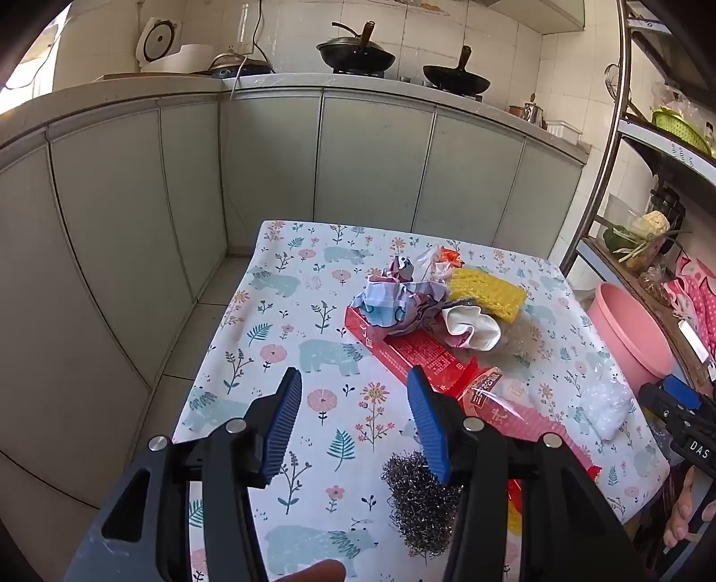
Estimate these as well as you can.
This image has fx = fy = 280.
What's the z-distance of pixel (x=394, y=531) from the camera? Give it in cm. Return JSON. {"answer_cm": 12.9}
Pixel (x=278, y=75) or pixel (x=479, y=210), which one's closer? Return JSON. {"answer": "pixel (x=278, y=75)"}
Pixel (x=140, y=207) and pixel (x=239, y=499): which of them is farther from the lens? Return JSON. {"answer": "pixel (x=140, y=207)"}
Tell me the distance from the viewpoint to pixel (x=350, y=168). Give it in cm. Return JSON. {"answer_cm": 91.3}
